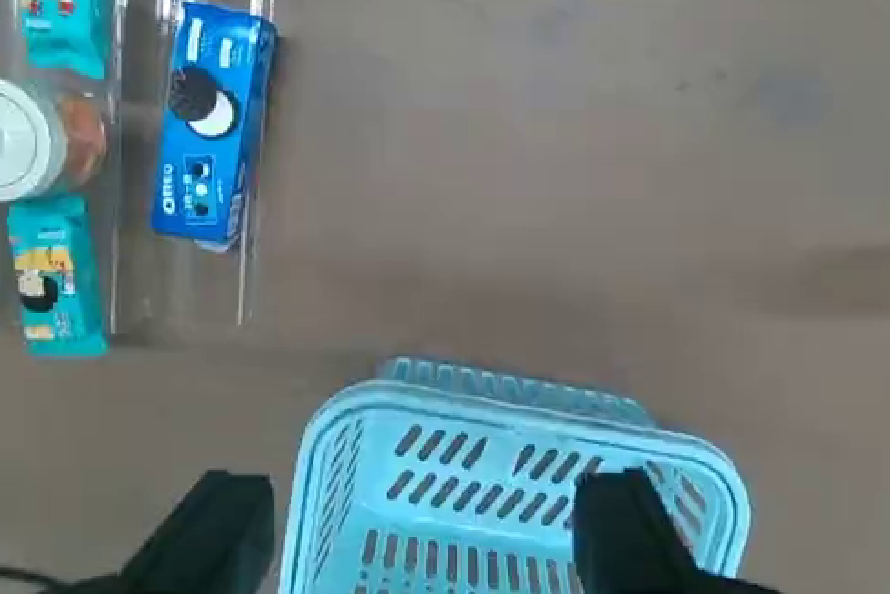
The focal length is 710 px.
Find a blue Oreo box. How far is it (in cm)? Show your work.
Position in the image: (225, 48)
Endpoints: (192, 239), (230, 10)
Size in pixels = √((230 − 192)² + (239 − 10)²) = 232 px
True size ≈ 17.4 cm
Depth = focal length × true size / size in pixels = 710 × 17.4 / 232 = 53.2 cm
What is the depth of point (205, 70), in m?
0.524
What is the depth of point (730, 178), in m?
0.627
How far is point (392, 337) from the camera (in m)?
0.650
